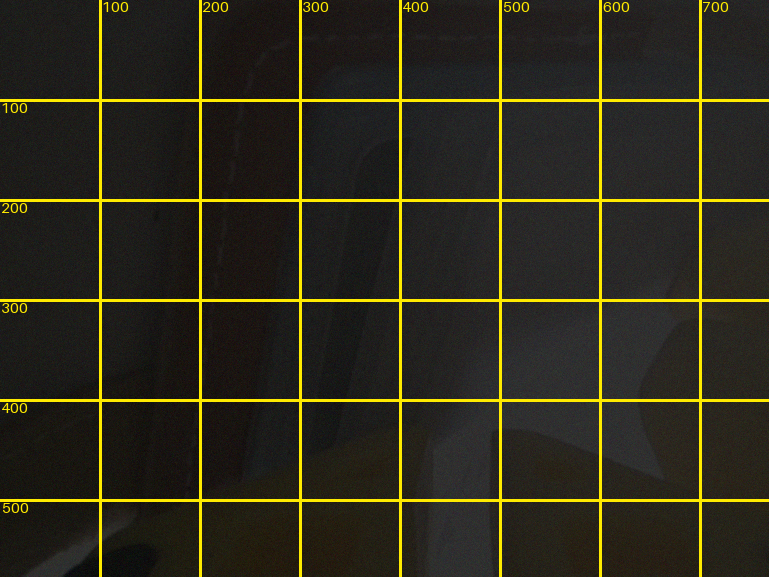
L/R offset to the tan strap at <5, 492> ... Left 0.044 m.
